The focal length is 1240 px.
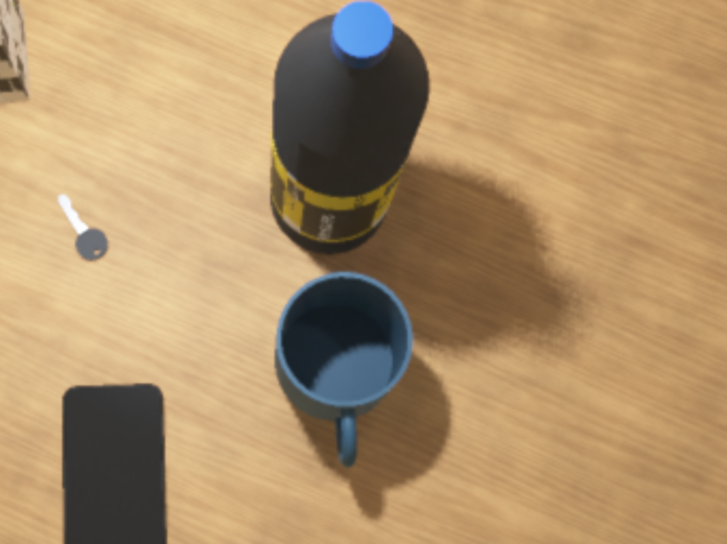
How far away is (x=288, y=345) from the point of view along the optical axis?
90.6 centimetres

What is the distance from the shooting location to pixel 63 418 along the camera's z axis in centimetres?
87.8

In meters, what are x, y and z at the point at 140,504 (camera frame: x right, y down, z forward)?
(-0.158, 0.166, 0.869)

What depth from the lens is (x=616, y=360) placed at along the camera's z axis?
3.044ft

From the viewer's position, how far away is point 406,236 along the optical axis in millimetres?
935

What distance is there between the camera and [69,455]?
872 mm

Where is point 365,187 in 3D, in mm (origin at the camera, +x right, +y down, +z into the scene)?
(0, -51, 762)

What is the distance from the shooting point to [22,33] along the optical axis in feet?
3.043

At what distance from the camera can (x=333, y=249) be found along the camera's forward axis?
0.912m

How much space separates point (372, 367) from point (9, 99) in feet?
1.117

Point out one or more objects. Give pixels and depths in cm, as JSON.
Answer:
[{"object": "key", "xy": [86, 234], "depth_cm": 91.2}, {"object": "phone", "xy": [114, 491], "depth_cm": 86.9}, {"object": "bottle", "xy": [344, 125], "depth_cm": 68.1}]

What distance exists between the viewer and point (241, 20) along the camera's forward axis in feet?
3.154
